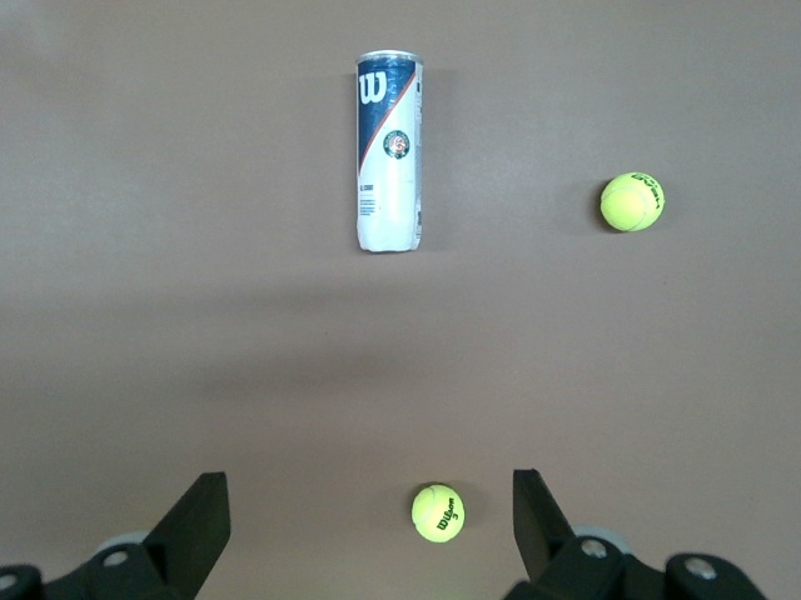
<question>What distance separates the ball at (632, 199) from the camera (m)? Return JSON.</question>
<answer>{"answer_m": 0.539}</answer>
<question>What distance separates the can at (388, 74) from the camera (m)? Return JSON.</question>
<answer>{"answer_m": 0.502}</answer>
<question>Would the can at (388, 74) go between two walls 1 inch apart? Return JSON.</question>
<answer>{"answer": false}</answer>
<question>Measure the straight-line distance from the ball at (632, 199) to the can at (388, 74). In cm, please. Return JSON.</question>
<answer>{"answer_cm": 30.0}</answer>
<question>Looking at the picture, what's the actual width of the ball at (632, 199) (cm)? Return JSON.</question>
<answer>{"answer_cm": 6.7}</answer>
